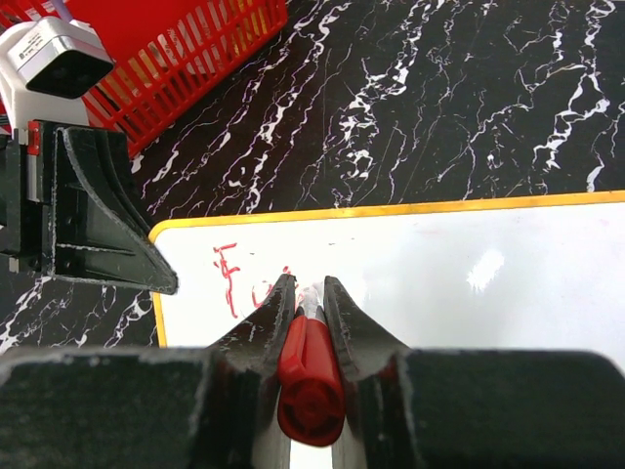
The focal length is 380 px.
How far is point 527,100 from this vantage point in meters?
0.422

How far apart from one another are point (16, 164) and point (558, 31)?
573 millimetres

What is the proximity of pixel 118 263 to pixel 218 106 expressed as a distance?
1.112 feet

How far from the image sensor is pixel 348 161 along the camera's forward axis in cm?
43.3

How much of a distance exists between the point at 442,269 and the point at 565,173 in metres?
0.245

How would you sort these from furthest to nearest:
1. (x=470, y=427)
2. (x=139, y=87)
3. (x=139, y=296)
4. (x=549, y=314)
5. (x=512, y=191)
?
1. (x=139, y=87)
2. (x=139, y=296)
3. (x=512, y=191)
4. (x=549, y=314)
5. (x=470, y=427)

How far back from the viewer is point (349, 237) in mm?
224

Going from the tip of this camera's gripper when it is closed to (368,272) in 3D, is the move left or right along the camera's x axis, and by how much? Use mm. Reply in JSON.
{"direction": "right", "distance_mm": 32}

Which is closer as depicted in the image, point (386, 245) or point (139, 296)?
point (386, 245)

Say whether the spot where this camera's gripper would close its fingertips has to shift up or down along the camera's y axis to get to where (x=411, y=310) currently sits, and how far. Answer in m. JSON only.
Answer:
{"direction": "down", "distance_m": 0.022}

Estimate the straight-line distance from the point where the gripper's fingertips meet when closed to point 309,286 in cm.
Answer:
8.3

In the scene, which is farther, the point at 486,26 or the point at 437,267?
the point at 486,26

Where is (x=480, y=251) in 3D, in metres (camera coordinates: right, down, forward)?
(0.090, 0.007, 0.209)

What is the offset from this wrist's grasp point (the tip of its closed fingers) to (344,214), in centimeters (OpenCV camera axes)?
(1.8, -3.3, 7.4)

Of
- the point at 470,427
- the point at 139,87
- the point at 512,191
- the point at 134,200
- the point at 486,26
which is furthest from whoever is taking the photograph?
the point at 486,26

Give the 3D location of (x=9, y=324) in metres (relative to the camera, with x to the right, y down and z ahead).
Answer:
(-0.343, 0.096, 0.422)

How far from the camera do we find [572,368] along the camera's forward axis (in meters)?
0.034

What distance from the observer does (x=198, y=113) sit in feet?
1.741

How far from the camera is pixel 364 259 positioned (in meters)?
0.223

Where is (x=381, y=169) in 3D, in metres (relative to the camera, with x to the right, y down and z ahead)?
(0.071, -0.075, 0.418)

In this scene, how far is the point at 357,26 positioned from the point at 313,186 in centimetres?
28.7

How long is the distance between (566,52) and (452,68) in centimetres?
12.9

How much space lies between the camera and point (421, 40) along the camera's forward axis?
509mm

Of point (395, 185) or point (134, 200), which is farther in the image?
point (395, 185)

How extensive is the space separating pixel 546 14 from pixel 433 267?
0.464m

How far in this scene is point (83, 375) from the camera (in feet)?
0.109

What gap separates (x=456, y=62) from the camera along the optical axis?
475 millimetres
